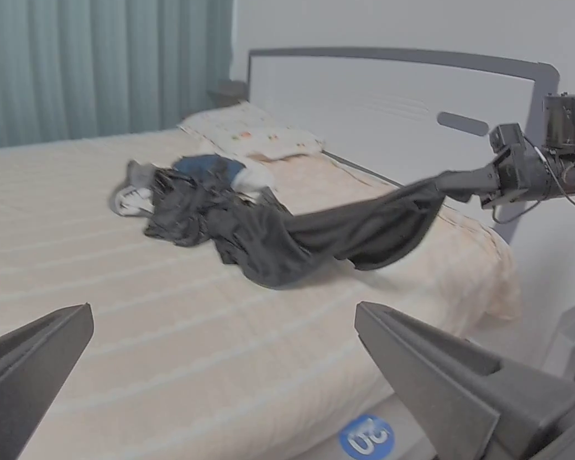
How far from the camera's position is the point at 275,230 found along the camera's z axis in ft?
1.73

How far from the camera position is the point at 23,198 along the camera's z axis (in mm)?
612

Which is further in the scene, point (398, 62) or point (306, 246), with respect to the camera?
point (398, 62)

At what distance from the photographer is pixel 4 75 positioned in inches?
36.26

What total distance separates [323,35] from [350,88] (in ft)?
0.91

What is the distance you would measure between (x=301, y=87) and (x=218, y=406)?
122.1 centimetres

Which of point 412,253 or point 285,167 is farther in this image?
point 285,167

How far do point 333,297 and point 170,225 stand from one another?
359 mm

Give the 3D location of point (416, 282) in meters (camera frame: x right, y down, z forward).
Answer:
(0.259, 0.111, 0.580)

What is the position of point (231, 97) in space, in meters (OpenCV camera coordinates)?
(-0.326, -0.820, 1.625)

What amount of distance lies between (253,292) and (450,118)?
706mm

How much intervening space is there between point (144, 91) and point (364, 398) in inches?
71.68

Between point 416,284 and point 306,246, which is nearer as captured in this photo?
point 306,246

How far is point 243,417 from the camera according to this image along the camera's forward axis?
33.4 centimetres

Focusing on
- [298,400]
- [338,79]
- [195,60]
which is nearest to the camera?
[298,400]

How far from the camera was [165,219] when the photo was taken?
59.0cm

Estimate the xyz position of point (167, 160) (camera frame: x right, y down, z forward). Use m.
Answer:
(-0.461, -0.263, 1.015)

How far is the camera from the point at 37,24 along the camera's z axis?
896 mm

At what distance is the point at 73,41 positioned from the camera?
3.505ft

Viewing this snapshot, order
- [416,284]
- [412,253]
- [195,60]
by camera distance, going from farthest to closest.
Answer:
[195,60] > [412,253] > [416,284]

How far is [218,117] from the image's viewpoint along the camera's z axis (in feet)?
4.41

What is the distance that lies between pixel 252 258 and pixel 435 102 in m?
0.69

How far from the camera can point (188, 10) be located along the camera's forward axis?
1.38 meters
